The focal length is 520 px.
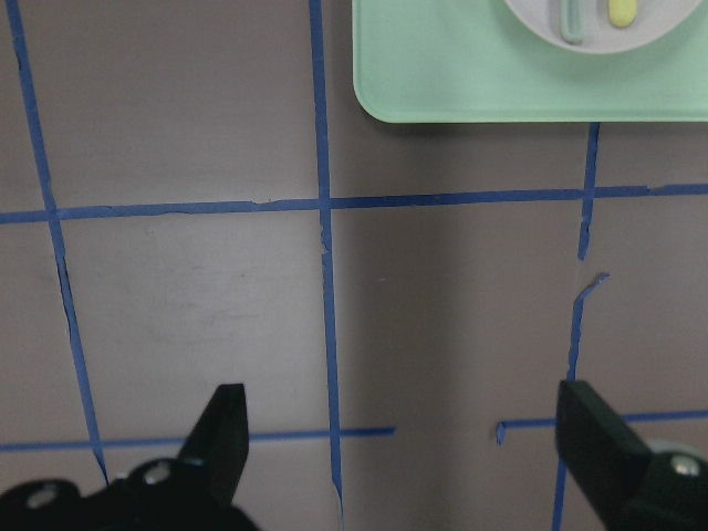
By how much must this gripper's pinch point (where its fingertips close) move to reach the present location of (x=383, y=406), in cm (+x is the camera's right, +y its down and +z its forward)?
(0.9, 10.3, 35.5)

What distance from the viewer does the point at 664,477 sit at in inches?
3.70

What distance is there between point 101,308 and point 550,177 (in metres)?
0.423

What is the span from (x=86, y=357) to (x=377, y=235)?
297 mm

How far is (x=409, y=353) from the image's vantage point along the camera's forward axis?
500 millimetres

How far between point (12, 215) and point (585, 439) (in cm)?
48.9

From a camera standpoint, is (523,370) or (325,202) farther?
(523,370)

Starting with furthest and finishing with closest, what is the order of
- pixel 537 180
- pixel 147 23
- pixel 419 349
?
pixel 419 349 → pixel 537 180 → pixel 147 23

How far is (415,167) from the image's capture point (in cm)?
45.2

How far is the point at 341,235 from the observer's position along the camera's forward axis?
0.465 meters

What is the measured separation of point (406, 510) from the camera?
21.65 inches

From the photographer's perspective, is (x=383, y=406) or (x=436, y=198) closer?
(x=436, y=198)

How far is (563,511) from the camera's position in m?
0.559

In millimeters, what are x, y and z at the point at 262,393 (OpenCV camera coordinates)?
(-98, 126, 505)

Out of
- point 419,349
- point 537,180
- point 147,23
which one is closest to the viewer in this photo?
point 147,23

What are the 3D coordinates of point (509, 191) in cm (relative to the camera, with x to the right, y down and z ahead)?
(13.0, -6.4, 46.1)

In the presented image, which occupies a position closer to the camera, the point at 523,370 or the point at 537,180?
the point at 537,180

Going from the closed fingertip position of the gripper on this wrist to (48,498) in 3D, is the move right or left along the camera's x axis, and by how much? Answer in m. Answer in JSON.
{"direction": "left", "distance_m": 0.067}

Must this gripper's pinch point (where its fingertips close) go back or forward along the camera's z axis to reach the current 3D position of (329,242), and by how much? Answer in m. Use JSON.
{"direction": "forward", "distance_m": 0.307}

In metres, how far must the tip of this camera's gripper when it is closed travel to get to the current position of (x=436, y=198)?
0.321

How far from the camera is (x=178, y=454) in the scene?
110 mm

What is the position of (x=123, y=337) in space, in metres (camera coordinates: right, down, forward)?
(-0.224, 0.069, 0.482)

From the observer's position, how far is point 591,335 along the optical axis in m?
0.503

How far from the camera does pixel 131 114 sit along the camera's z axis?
429 mm

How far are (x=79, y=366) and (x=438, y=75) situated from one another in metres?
0.421

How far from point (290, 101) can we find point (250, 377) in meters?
0.259

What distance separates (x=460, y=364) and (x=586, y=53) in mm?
297
